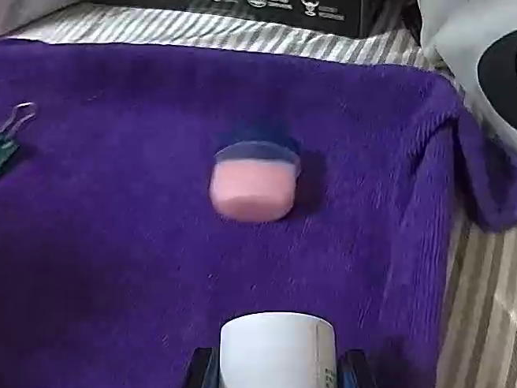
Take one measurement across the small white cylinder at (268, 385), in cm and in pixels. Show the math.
True span ≈ 2.6 cm
Opposite edges: (220, 385), (336, 385)
Apparent span = 336 - 220 = 116 px
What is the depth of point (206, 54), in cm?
21.1
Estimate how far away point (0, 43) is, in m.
0.242
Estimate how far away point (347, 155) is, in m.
0.204
